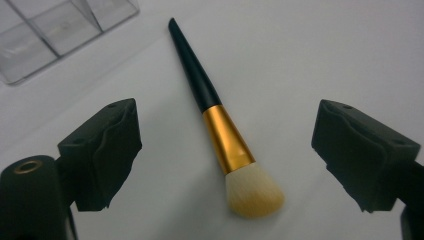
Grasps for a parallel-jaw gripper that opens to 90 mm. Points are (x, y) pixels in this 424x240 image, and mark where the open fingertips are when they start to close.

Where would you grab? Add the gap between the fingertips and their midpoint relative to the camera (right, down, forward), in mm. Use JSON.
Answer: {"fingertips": [[182, 109], [228, 89]], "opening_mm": 41, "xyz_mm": [-5, -17, 172]}

